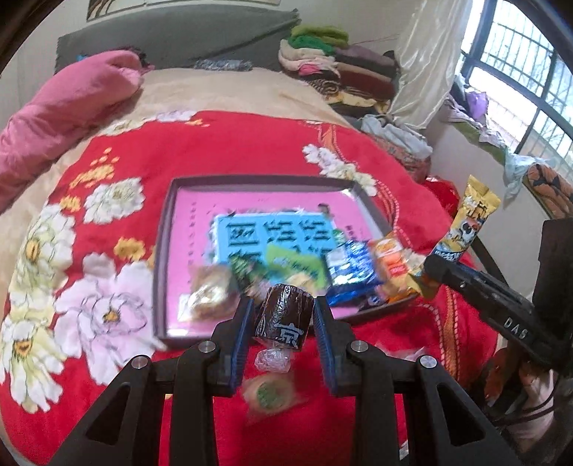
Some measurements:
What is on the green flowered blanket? The flowered blanket is red, not green.
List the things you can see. A black-edged tray, several wrapped packets, a red flowered blanket, a pink pillow, folded clothes, a window and black grippers.
Looking at this photo, what's the depth of the dark brown wrapped snack @ <285, 316>? A rough figure will do. Around 10cm
Say the depth of the red flowered blanket @ <253, 145>. A rough figure will do. Around 46cm
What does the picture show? Black grippers hold a dark wrapped item above a tray of packets on a red flowered blanket, with folded clothes behind.
What distance separates the box lid tray @ <166, 249> from the camera? A rough figure will do. Around 24cm
I want to know how far point <241, 76> is from the camera. A rough figure will do. Around 113cm
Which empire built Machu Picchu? The Inca Empire
